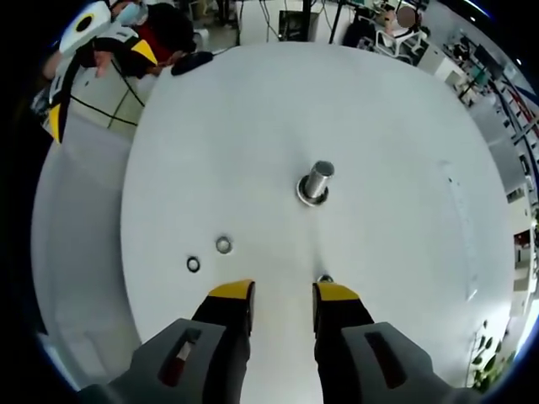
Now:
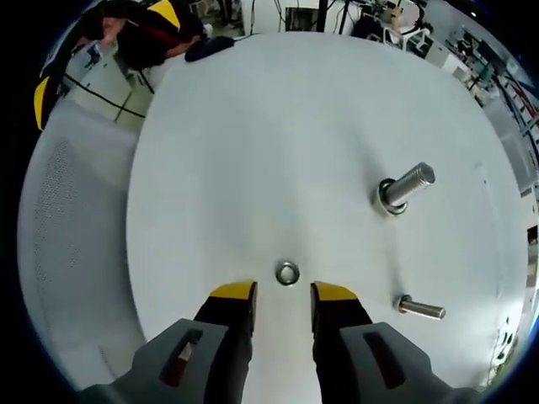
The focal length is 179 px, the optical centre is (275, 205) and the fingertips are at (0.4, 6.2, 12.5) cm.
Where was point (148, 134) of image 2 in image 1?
[139, 142]
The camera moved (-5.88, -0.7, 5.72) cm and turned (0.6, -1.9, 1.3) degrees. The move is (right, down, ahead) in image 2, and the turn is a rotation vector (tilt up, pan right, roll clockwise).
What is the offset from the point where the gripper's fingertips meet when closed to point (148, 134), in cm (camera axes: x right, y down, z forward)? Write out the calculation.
In image 1: (139, 142)
Lens distortion: too large to triangulate
Depth ≈ 18.9 cm
Right of the camera ≈ -17.8 cm
Down from the camera ≈ -10.0 cm
From the fingertips = (right, down, depth) - fingertips = (-17.8, -10.0, 18.9) - (0.4, 6.2, 12.5) = (-18.2, -16.2, 6.4) cm
Is that point where the fingertips would close? no
